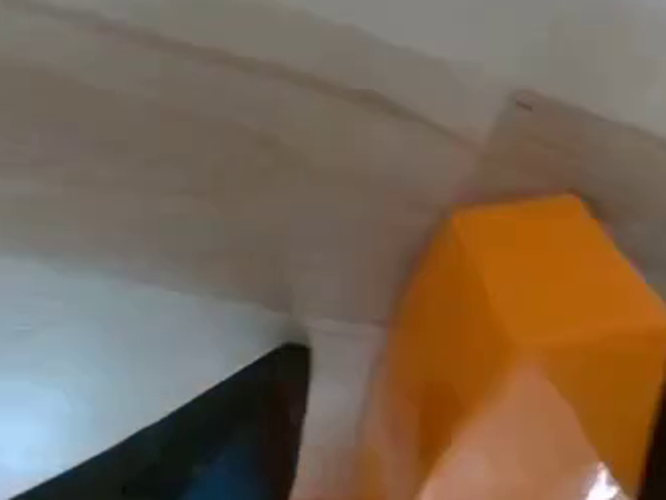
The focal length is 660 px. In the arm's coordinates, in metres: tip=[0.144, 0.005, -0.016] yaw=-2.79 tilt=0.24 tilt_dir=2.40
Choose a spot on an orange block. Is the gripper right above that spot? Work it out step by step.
Orange block: pixel (519, 399)
Where the gripper would land: (458, 372)
Offset right in the picture ≈ 0.000 m
Offset up in the picture ≈ 0.021 m (as if seen from straight overhead; perspective puts the point's pixel below the landing spot)
Picture right, in the arm's axes = (cos(yaw), sin(yaw)) = (cos(-2.79), sin(-2.79)) = (-0.939, -0.344)
Picture up, in the arm's axes = (-sin(yaw), cos(yaw)) = (0.344, -0.939)
Move = offset right × picture right + offset up × picture up = 0.000 × (-0.939, -0.344) + 0.021 × (0.344, -0.939) = (0.007, -0.020) m
Target = tip + move = (0.144, 0.005) + (0.007, -0.020) = (0.151, -0.015) m
Length of the move = √(0.007² + (-0.020)²) = 0.021 m
Lined up (within 0.02 m)? 0.021 ≥ 0.02, so no
